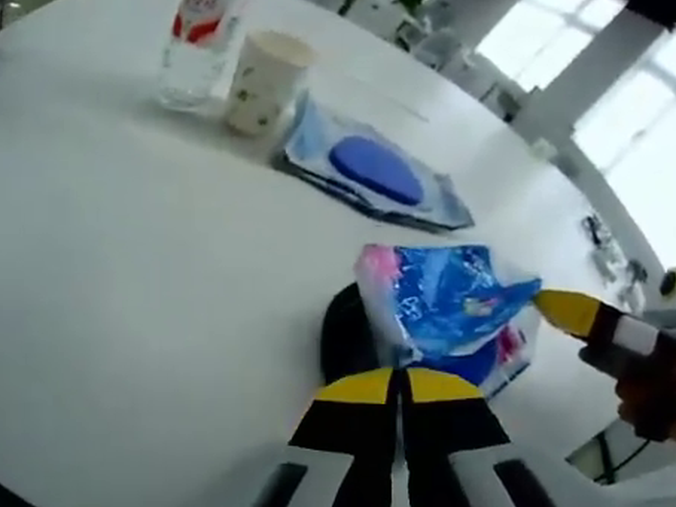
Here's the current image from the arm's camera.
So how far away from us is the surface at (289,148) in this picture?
I'd say 25.3 centimetres.
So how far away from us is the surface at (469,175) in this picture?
I'd say 47.8 centimetres.
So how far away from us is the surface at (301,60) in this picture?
I'd say 23.1 centimetres.
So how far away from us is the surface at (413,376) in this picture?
I'd say 10.0 centimetres.
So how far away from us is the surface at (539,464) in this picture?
I'd say 4.5 centimetres.
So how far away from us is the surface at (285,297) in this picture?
I'd say 19.2 centimetres.
